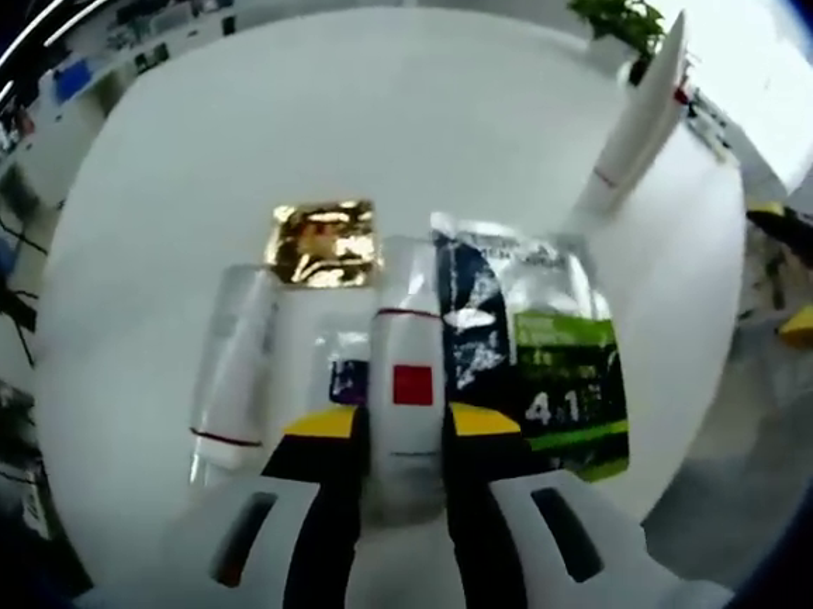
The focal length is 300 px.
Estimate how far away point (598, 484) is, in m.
0.10
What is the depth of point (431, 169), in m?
0.21
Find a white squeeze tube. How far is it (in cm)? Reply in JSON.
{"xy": [405, 488], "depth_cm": 8.3}
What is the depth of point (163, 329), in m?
0.14
